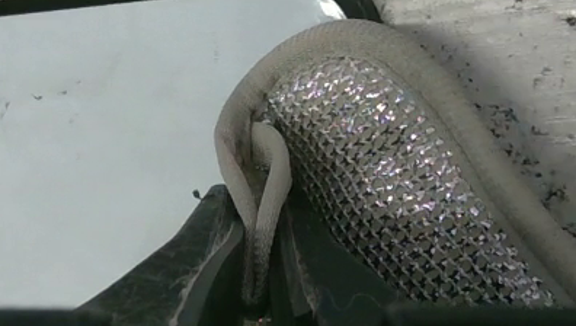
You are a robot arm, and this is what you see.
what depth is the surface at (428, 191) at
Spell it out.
twelve centimetres

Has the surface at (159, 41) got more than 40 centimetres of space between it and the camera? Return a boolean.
false

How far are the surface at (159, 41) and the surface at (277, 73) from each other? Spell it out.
five centimetres

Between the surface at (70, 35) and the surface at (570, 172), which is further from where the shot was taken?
the surface at (70, 35)

